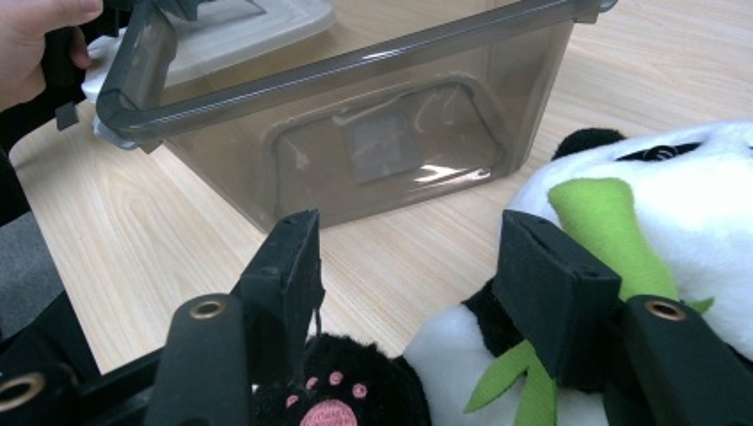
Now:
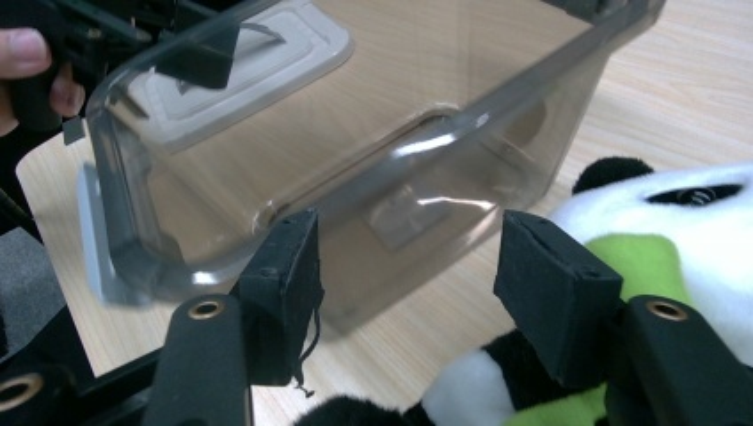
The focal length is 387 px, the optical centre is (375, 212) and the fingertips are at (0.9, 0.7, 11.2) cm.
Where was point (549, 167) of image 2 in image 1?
[522, 141]
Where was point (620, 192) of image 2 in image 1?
[592, 154]
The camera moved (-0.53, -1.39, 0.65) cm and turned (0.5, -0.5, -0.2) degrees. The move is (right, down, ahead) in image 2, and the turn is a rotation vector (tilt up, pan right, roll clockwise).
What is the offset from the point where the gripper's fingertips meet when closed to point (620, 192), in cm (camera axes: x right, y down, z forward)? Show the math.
In image 1: (592, 154)
Lens distortion: small
Without the rotation = (592, 154) rotated by (-0.5, 0.5, 0.2) degrees = (596, 158)
Parallax in y = 158 − 192 = -34 px
Pixels from centre = 158 − 212 = -54 px
Depth = (focal length × move down − pixels from centre × move ahead) / parallax = (387 × (-1.39) − (-54) × 0.65) / (-34) = (-537.93 − (-35.1)) / (-34) = -502.83 / (-34) = 14.8 cm
Right of the camera = (x − centre x) × depth / focal length = (620 − 375) × 14.8 / 387 = 9.4 cm
Down from the camera = (y − centre y) × depth / focal length = (192 − 212) × 14.8 / 387 = -0.8 cm
From the fingertips = (right, down, depth) − fingertips = (9.4, -0.8, 14.8) − (0.9, 0.7, 11.2) = (8.5, -1.5, 3.6) cm
Between the fingers? no
